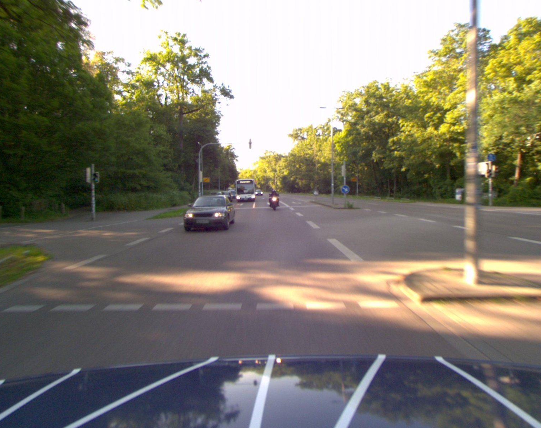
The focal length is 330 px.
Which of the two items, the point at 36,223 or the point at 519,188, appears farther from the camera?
the point at 519,188

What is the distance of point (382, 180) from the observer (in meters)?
50.3

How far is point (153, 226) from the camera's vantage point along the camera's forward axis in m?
16.1

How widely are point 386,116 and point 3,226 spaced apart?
38.8m

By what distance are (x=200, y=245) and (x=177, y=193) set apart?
79.6ft

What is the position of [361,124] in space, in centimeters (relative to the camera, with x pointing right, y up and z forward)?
(1347, 1338, 4755)

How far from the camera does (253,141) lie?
25391 millimetres

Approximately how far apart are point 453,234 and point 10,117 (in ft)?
72.4

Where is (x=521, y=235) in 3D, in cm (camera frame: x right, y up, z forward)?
(820, -68, 1065)

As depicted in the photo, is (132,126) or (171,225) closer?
(171,225)

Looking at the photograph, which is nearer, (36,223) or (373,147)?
(36,223)

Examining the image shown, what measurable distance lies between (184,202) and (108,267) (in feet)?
92.5

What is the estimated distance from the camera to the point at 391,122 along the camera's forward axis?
39.8 metres

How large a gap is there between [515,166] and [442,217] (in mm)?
15148

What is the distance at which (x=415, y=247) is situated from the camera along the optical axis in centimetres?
906

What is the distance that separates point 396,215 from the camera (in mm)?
18732

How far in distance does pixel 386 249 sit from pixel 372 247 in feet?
1.60

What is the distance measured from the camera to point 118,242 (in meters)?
11.2

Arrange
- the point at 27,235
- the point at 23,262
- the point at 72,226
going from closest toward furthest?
the point at 23,262 → the point at 27,235 → the point at 72,226

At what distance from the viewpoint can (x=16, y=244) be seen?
11.2 metres

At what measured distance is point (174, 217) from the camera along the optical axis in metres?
20.8

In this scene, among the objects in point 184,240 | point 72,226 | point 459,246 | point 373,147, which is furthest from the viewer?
point 373,147

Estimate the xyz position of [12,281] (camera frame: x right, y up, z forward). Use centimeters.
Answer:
(-495, -127, 635)
